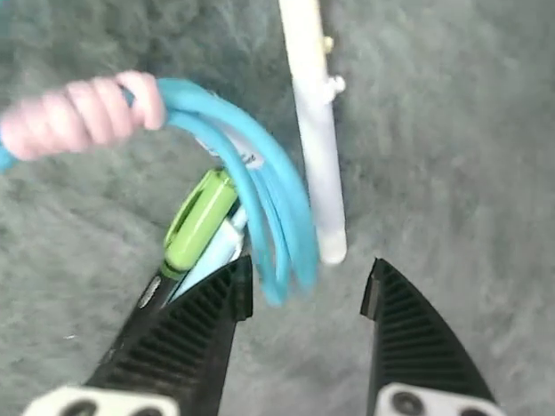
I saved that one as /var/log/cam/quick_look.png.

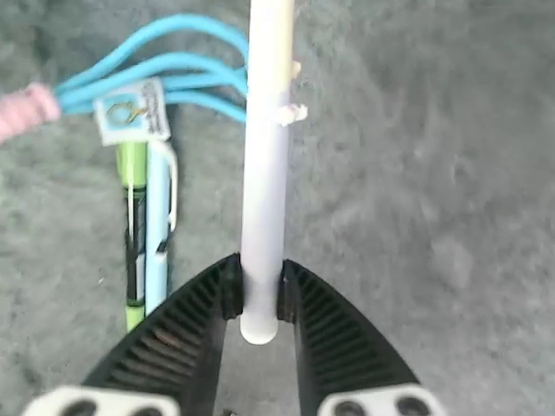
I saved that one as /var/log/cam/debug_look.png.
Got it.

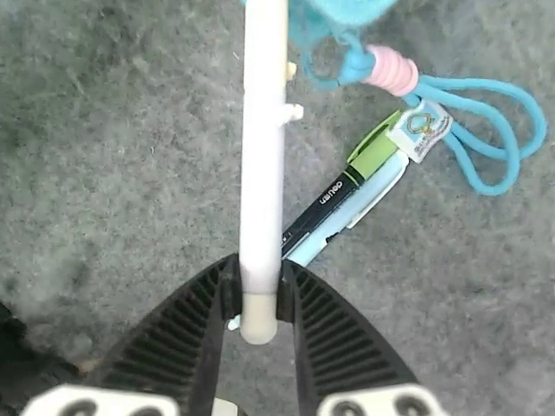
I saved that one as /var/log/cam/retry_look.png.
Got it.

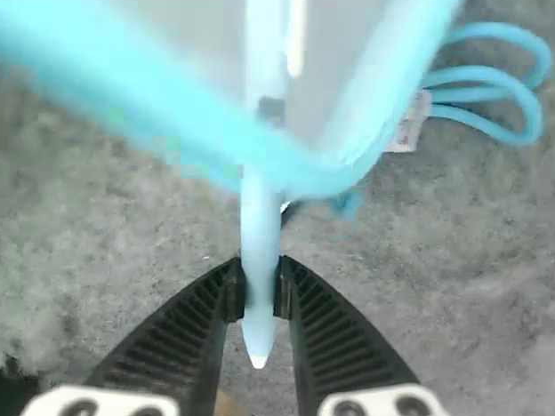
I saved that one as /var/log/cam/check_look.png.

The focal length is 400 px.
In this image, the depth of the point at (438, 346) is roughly 22.7 centimeters.
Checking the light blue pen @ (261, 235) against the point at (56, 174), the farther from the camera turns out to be the point at (56, 174).
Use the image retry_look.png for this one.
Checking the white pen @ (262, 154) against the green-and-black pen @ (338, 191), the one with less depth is the white pen.
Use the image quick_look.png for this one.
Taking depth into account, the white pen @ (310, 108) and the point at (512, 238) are 10.1 centimeters apart.
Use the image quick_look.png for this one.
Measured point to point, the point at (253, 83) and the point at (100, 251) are 9.2 centimeters apart.
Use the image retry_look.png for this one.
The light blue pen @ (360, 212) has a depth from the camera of 21.4 centimeters.
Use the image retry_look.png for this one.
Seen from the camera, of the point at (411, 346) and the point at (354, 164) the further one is the point at (411, 346).
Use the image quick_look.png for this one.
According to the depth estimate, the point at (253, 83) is 14.3 centimeters from the camera.
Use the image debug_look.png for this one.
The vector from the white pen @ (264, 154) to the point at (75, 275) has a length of 16.9 centimeters.
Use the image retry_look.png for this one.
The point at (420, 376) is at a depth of 24.5 centimeters.
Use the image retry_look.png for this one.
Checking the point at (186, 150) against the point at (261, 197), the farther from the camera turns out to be the point at (186, 150).
